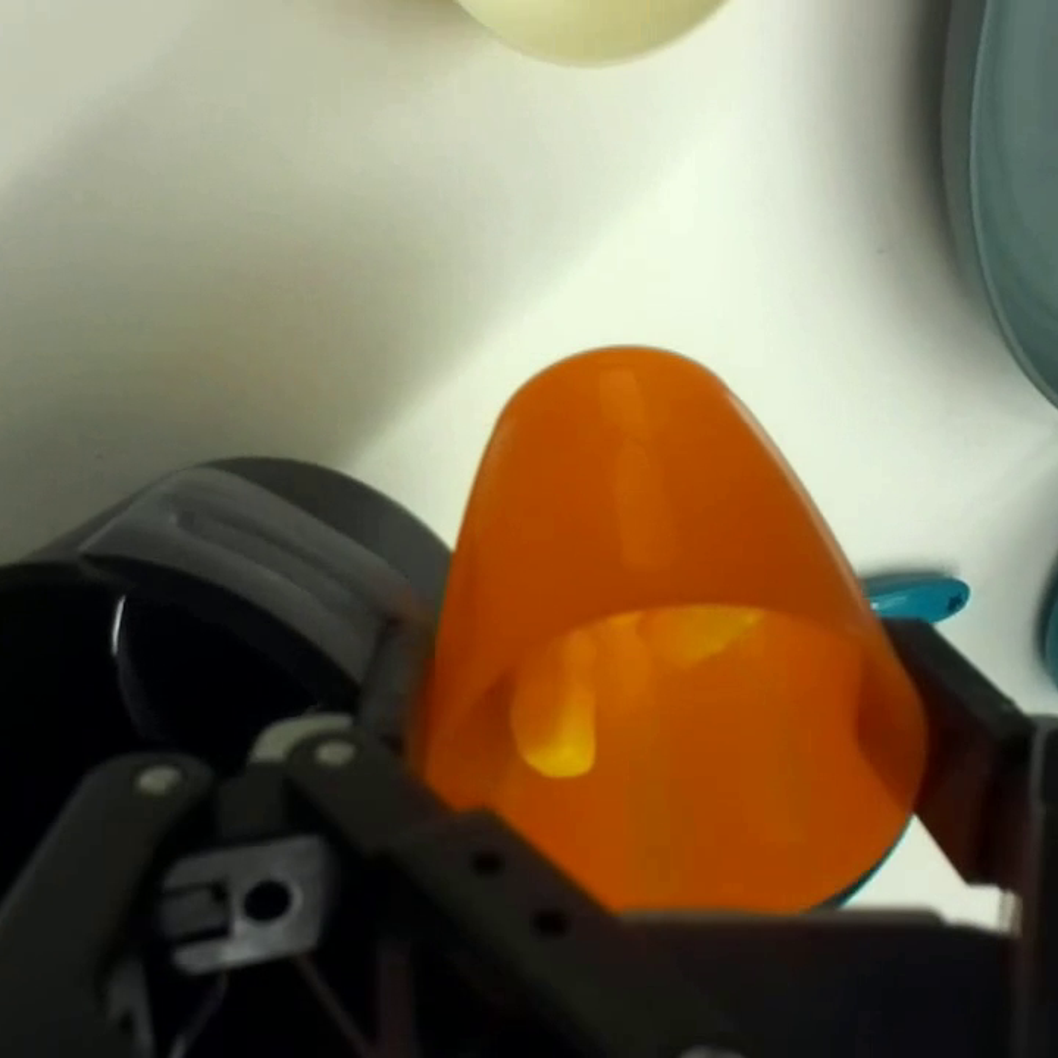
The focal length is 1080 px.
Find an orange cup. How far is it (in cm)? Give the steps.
Pixel: (641, 501)
Endpoints: (447, 586), (908, 692)
Size in pixels = √((908 − 447)² + (692 − 586)²) = 473 px
Actual size ≈ 6.4 cm
Distance = focal length × actual size ÷ size in pixels = 1080 × 6.4 ÷ 473 = 14.6 cm
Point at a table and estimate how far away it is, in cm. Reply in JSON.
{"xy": [744, 256], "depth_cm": 27.6}
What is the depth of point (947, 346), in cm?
31.1
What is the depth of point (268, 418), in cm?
25.7
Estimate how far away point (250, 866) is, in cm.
11.2
